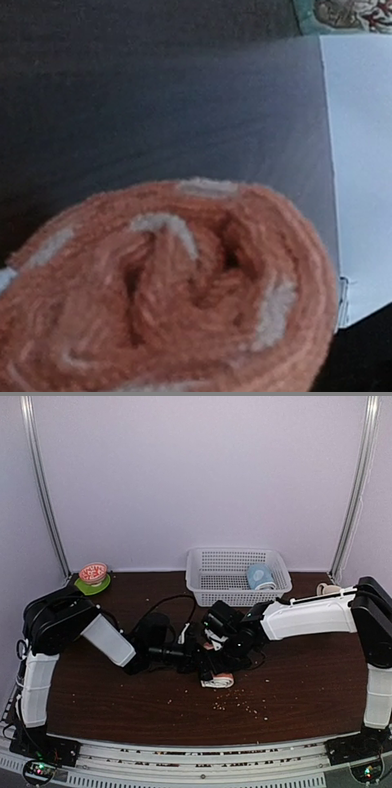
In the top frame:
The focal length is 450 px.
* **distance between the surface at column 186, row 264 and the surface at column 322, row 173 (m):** 0.401
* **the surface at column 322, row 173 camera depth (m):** 0.454
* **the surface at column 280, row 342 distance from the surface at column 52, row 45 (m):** 0.079
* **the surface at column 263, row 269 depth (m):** 0.074
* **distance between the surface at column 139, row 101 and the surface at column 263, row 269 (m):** 0.075
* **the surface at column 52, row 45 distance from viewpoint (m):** 0.096
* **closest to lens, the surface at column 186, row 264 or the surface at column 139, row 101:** surface at column 186, row 264
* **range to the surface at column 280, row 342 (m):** 0.063
